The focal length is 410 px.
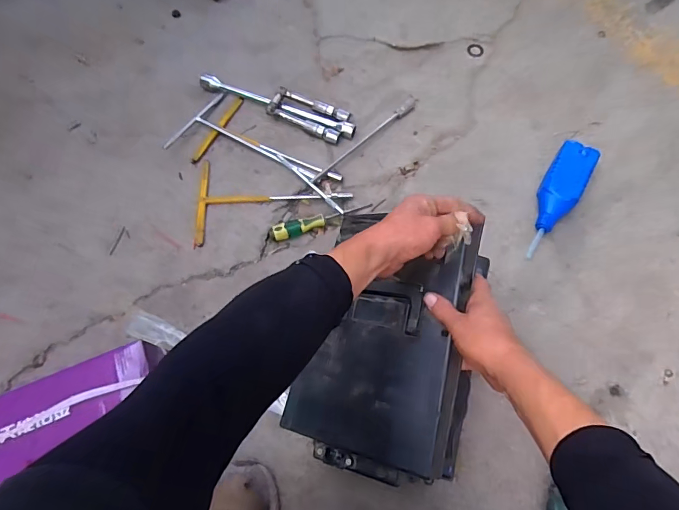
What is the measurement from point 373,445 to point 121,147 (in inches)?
28.48

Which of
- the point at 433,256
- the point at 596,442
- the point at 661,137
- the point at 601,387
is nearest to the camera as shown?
the point at 596,442

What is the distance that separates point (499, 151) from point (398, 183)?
21.3cm

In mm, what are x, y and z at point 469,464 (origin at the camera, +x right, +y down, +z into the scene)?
(193, 311, 616)

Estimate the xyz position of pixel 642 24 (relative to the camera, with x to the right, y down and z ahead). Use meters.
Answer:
(0.669, -0.510, 0.915)

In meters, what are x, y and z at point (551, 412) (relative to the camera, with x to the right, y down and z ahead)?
(0.168, 0.125, 0.329)

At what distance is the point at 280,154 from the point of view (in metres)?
0.804

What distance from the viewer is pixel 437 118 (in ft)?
2.771

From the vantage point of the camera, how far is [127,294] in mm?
681

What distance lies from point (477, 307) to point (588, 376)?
349 millimetres

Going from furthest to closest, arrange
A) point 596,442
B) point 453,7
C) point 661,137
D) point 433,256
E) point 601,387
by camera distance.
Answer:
point 453,7, point 661,137, point 601,387, point 433,256, point 596,442

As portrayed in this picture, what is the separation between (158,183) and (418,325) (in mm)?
572

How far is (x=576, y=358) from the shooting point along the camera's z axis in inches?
25.94

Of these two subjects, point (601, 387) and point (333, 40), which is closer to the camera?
point (601, 387)

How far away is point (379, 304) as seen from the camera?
20.92 inches

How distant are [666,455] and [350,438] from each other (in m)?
0.491

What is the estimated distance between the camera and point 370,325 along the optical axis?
1.737 feet

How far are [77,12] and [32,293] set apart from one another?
65.8 centimetres

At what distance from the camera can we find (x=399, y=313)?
0.514 m

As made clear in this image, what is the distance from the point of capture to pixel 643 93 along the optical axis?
830mm

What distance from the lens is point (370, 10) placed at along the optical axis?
928mm

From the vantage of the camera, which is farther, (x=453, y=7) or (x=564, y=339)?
(x=453, y=7)

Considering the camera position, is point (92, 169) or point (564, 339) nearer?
point (564, 339)
